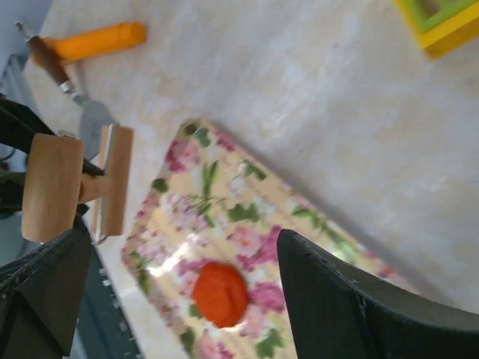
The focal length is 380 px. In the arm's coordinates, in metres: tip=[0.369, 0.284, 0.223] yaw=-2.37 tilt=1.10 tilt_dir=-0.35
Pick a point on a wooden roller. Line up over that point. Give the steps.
Wooden roller: at (58, 188)
Spot straight below the gripper: (345, 223)
Offset right in the picture ≈ -0.091 m
Offset up in the picture ≈ 0.021 m
Picture right, in the arm's axes = (cos(yaw), sin(yaw)) = (cos(-2.37), sin(-2.37)) = (-0.717, -0.697)
Picture up, in the arm's axes = (-sin(yaw), cos(yaw)) = (0.697, -0.717)
Move = offset right × picture right + offset up × picture up = -0.091 × (-0.717, -0.697) + 0.021 × (0.697, -0.717) = (0.080, 0.048) m
Goal = tip + move = (0.369, 0.284) + (0.080, 0.048) = (0.449, 0.332) m
Distance to move = √(0.080² + 0.048²) = 0.093 m
Lined up to begin with (within 0.02 m)? 0.093 ≥ 0.02, so no
